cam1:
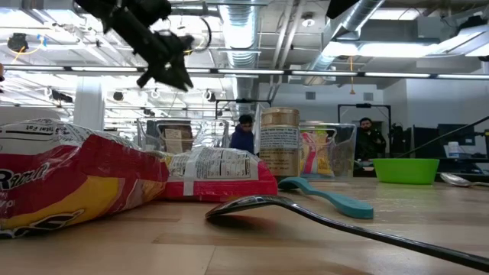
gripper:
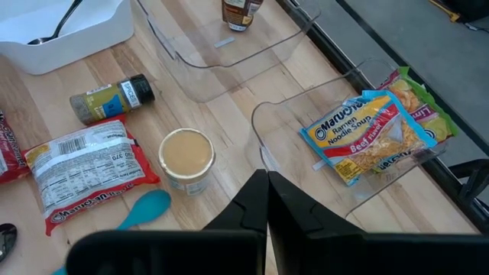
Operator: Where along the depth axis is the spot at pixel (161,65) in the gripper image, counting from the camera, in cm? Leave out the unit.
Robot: 43.2
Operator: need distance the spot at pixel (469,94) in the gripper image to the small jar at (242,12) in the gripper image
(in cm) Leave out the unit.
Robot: 222.1
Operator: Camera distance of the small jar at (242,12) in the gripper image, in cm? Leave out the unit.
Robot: 45.1
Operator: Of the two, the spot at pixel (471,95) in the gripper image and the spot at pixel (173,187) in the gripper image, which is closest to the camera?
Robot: spot at pixel (173,187) in the gripper image
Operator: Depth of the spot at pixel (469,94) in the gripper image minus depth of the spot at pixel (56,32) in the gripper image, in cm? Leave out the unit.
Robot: 145.6
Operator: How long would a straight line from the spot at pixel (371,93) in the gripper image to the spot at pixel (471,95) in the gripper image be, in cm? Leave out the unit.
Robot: 216.9
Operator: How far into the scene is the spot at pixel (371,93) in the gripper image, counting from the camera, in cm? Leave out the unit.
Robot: 35.7
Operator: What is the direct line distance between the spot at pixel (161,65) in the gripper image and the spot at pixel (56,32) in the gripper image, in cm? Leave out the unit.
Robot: 17.8
